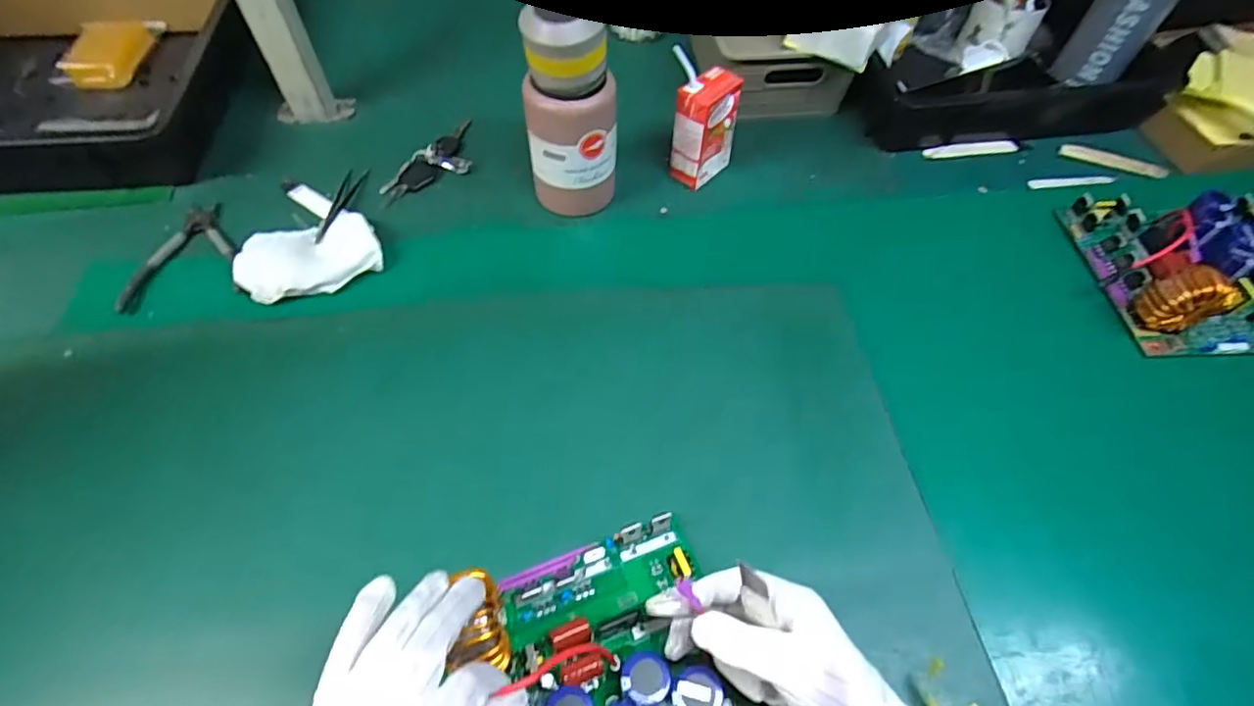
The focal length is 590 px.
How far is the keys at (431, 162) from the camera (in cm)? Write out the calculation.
Edges: (384, 205), (471, 121)
Physical size: about 13.9 cm
Size in the image = sqrt((471 - 384)^2 + (205 - 121)^2) = 121 px
Distance from the camera = focal length * physical size / size in the image = 590 * 13.9 / 121 = 67.8 cm
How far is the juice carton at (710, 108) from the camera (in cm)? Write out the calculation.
Edges: (684, 50), (680, 183)
Physical size: about 14.3 cm
Size in the image = sqrt((684 - 680)^2 + (183 - 50)^2) = 133 px
Distance from the camera = focal length * physical size / size in the image = 590 * 14.3 / 133 = 63.4 cm
